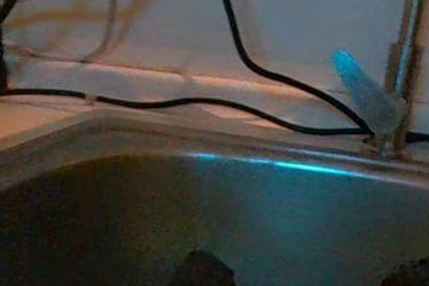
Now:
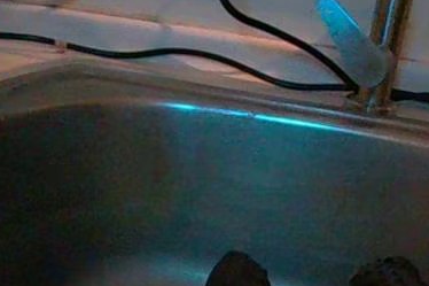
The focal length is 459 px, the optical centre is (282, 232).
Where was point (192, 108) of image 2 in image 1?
[212, 157]
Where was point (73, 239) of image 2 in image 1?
[101, 284]
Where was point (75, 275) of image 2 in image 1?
out of view
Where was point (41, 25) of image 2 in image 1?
[73, 80]
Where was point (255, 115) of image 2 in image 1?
[274, 162]
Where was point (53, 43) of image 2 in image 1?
[83, 96]
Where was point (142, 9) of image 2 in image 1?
[167, 63]
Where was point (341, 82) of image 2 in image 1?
[357, 126]
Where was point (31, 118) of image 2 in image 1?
[64, 172]
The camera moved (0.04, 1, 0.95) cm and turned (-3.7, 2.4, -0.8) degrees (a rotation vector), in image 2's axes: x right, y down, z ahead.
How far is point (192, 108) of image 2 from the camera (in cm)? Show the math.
In image 1: (212, 157)
Lens distortion: small
With the camera's turn undone = (212, 157) rotated by (3.7, -2.4, 0.8) degrees = (192, 124)
Parallax in y = 124 - 108 = 16 px
Pixels from centre = 124 - 232 = -108 px
Depth = (focal length * move down - pixels from centre * move ahead) / parallax = (459 * 1 - (-108) * 0.95) / 16 = (459 - (-102.6)) / 16 = 561.6 / 16 = 35.1 cm
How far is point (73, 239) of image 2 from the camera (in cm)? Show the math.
In image 1: (101, 284)
Lens distortion: small
With the camera's turn undone = (101, 284) rotated by (3.7, -2.4, 0.8) degrees = (79, 252)
Parallax in y = 252 - 239 = 13 px
Pixels from centre = 252 - 232 = 20 px
Depth = (focal length * move down - pixels from centre * move ahead) / parallax = (459 * 1 - 20 * 0.95) / 13 = (459 - 19) / 13 = 440 / 13 = 33.8 cm
